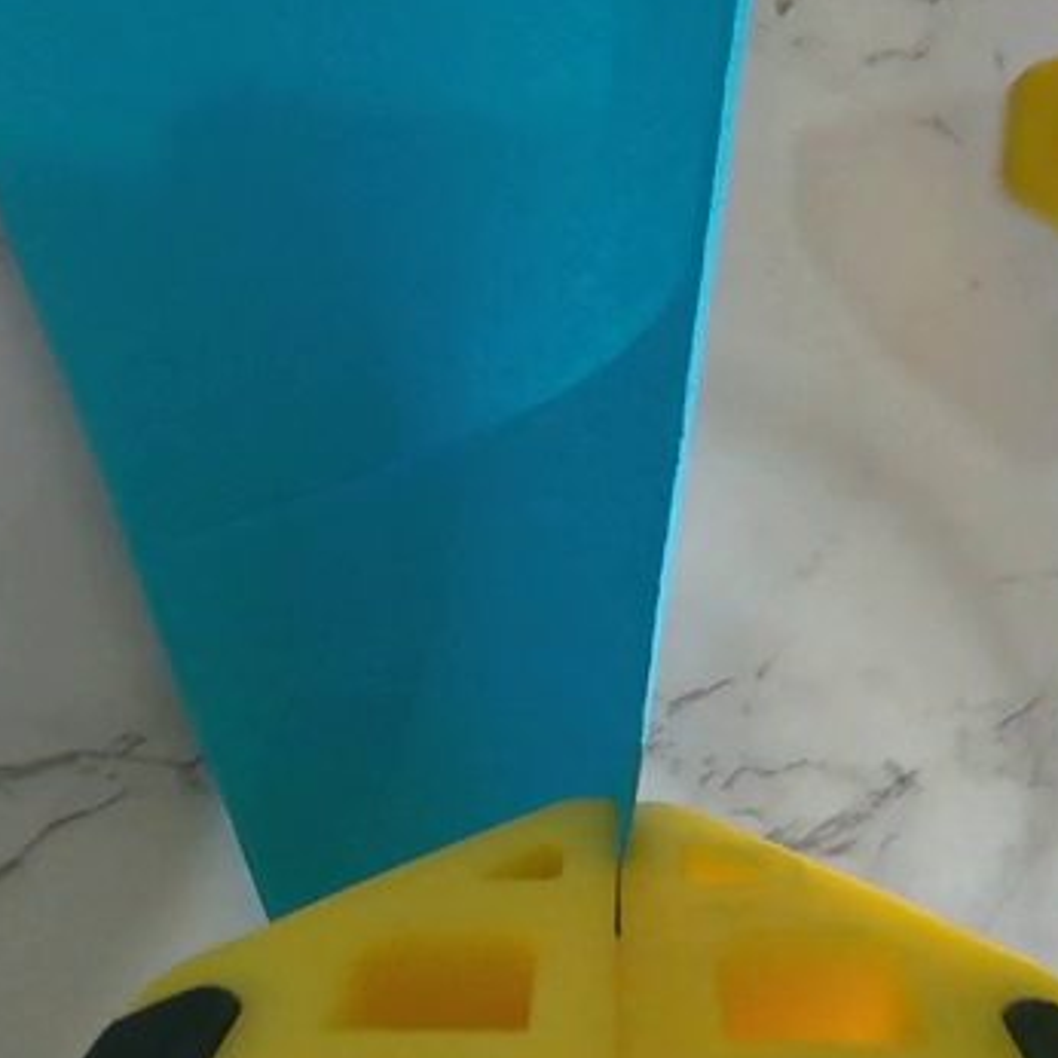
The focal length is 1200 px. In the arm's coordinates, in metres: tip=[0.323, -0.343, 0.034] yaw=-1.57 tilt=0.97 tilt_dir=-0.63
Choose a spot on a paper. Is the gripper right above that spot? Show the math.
Paper: at (368, 258)
Spot straight below the gripper: (480, 851)
Gap right in the picture ≈ -0.015 m
Gap up in the picture ≈ 0.054 m
Picture right, in the arm's axes = (cos(yaw), sin(yaw)) = (cos(-1.57), sin(-1.57)) = (0.001, -1.000)
Picture up, in the arm's axes = (-sin(yaw), cos(yaw)) = (1.000, 0.001)
Move = gap right · picture right + gap up · picture up = -0.015 · (0.001, -1.000) + 0.054 · (1.000, 0.001) = (0.054, 0.015) m
Goal = tip + move = (0.323, -0.343) + (0.054, 0.015) = (0.377, -0.328) m
Distance to move = √(0.054² + 0.015²) = 0.056 m
Lined up (within 0.02 m)? 0.056 ≥ 0.02, so no
